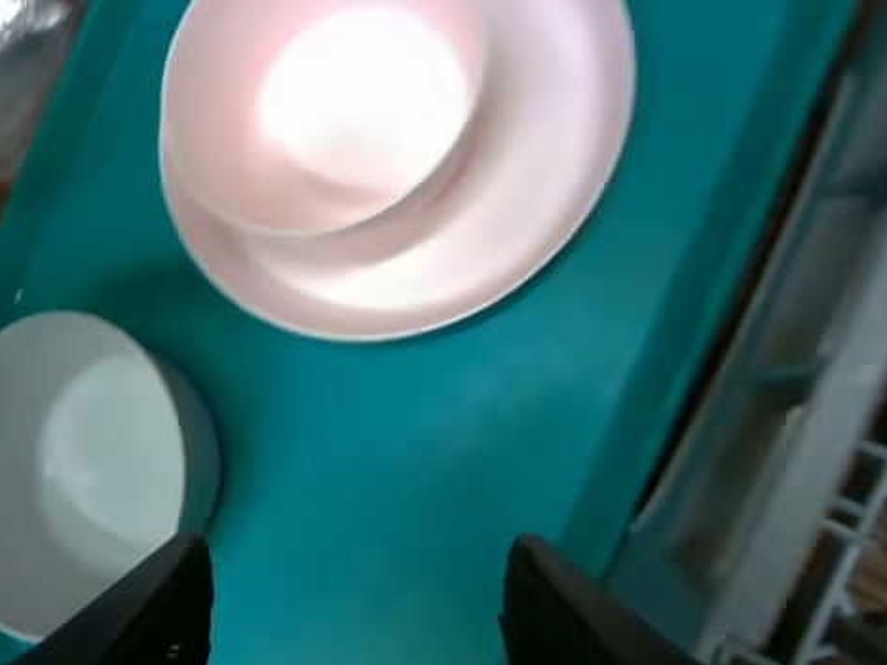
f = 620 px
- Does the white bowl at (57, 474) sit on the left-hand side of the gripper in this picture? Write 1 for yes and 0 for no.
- 1
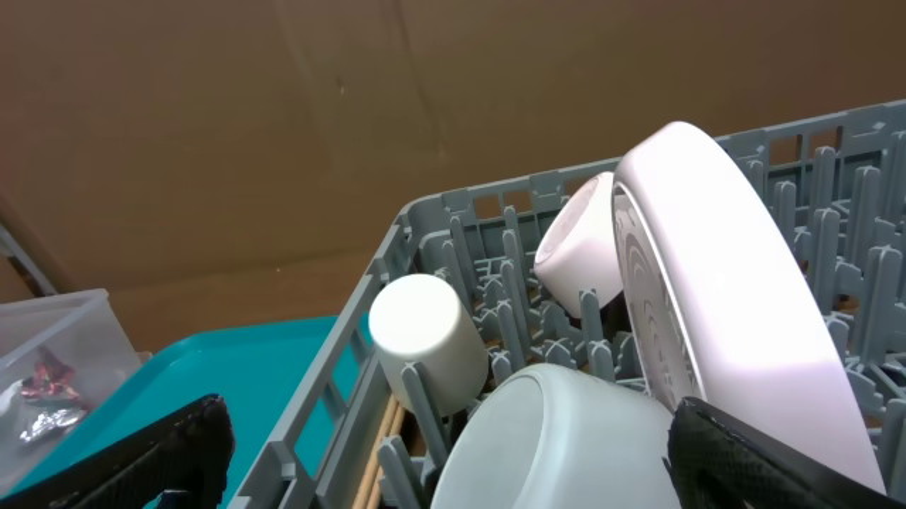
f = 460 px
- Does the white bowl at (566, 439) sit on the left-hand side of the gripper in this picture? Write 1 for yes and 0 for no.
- 0
